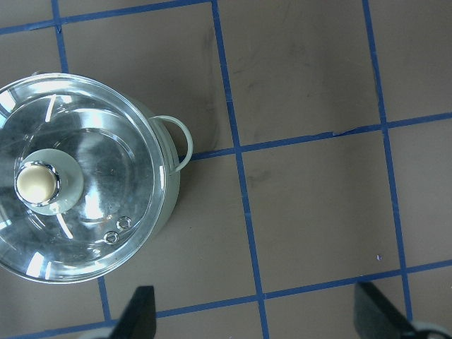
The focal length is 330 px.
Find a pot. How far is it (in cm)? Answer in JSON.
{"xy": [90, 167], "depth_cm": 43.0}
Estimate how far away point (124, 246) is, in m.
0.385
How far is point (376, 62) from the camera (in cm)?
51.3
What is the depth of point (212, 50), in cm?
50.4
